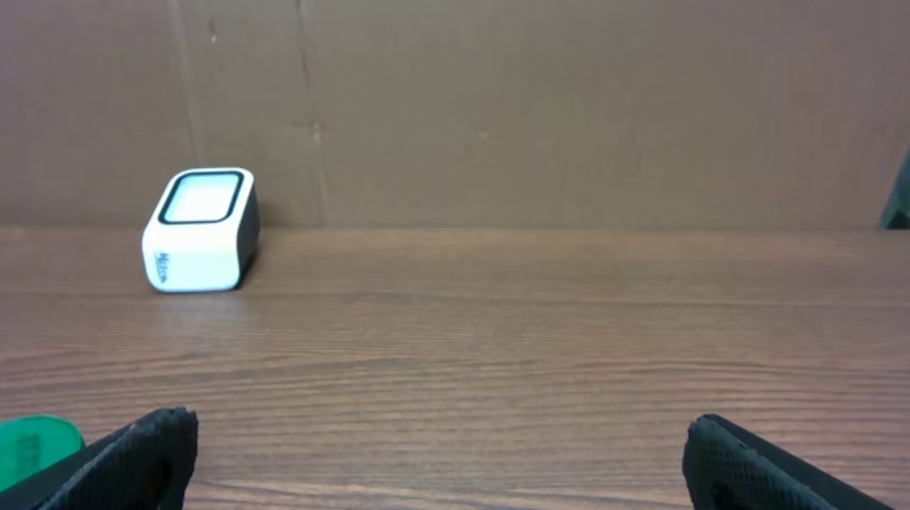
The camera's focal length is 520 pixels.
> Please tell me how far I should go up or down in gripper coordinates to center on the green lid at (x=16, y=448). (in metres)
The up/down move of the end effector in its own frame that lines it up with the green lid at (x=16, y=448) is 0.102 m down.
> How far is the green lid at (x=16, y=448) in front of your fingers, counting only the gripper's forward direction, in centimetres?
Approx. 9.5 cm.
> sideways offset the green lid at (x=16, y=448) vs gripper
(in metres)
0.185 m left to line up with the green lid at (x=16, y=448).
